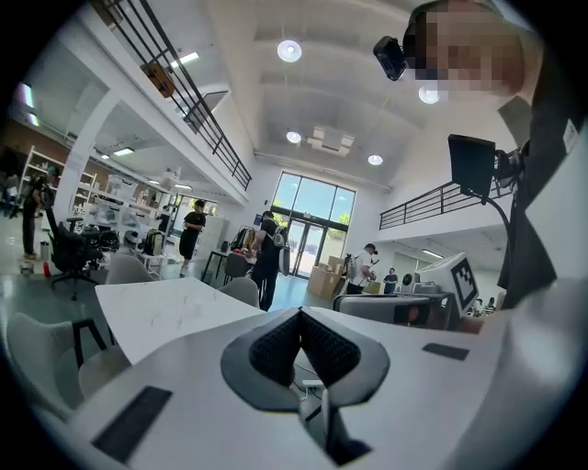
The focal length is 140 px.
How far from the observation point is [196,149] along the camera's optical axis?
7.414 ft

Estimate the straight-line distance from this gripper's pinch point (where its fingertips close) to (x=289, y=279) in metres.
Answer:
4.713

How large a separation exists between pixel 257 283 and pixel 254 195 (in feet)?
13.317

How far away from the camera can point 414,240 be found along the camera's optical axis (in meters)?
3.509

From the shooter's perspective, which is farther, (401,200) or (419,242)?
(401,200)

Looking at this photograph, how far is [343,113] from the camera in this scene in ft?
9.585

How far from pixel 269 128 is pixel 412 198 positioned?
526.9 cm

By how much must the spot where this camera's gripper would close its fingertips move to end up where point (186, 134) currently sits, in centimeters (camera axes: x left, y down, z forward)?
(207.1, -199.9, 172.2)

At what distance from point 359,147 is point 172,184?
536.9cm

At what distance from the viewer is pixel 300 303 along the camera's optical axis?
2.854 m

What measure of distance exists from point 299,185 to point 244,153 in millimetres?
2452

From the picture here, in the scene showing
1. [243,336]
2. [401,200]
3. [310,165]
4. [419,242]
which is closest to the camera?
[243,336]

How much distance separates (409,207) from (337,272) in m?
2.965

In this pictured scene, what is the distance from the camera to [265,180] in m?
5.296

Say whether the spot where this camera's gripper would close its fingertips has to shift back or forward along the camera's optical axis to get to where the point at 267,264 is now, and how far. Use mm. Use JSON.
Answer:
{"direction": "forward", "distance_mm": 1979}

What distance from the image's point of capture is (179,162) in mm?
2404

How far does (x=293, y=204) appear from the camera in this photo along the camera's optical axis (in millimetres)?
5363

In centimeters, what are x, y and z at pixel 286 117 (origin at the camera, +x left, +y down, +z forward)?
(30.8, -371.9, 346.7)

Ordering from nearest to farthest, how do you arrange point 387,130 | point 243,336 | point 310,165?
1. point 243,336
2. point 387,130
3. point 310,165

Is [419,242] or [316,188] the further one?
[316,188]

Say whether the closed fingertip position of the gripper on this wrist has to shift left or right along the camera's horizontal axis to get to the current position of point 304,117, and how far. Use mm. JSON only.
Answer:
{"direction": "right", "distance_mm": 239}

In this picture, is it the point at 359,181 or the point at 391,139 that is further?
the point at 359,181

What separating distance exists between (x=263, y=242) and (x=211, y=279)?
59.38 inches

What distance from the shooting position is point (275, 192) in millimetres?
5274

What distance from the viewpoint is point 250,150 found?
4.727 metres

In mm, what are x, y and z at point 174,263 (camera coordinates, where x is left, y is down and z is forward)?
(3090, 659, 2827)

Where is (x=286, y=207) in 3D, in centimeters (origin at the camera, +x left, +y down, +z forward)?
(39.2, -117.5, 534.0)
